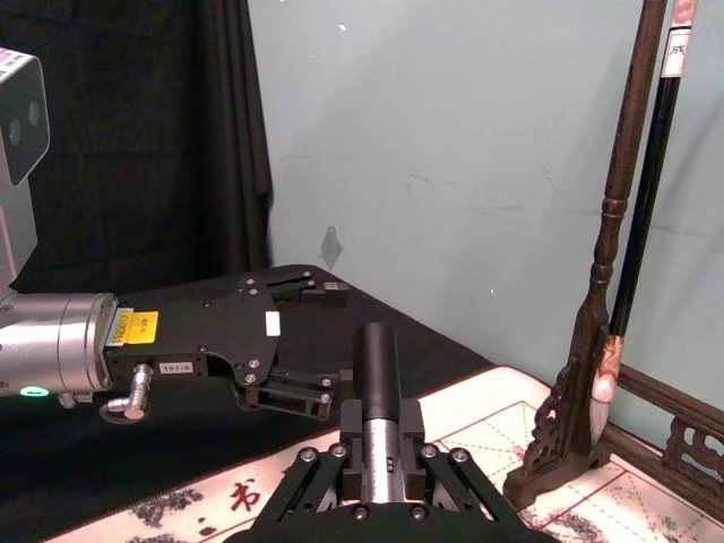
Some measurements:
Query: distance from the marker near (378, 373) to the spot at pixel (201, 399)? No need to be exact.
Result: Approximately 0.30 m
Query: what is distance between the spot at pixel (87, 233) and the spot at pixel (481, 67)
No need to be exact.
Result: Approximately 0.68 m
Query: Say whether the spot at pixel (165, 129) sits closer to the lens than the marker near (378, 373) does.
Result: No
Query: Work out how far the spot at pixel (481, 67) is from the camera's viewpoint. No need to be exact.
Result: Approximately 0.43 m
Query: Please tell me the depth of the spot at pixel (87, 233) as seen from the camera. No need to be exact.
Result: Approximately 0.75 m
Query: Please report the distance between the lens and the spot at pixel (226, 54). No need to be exact.
Result: Approximately 0.78 m
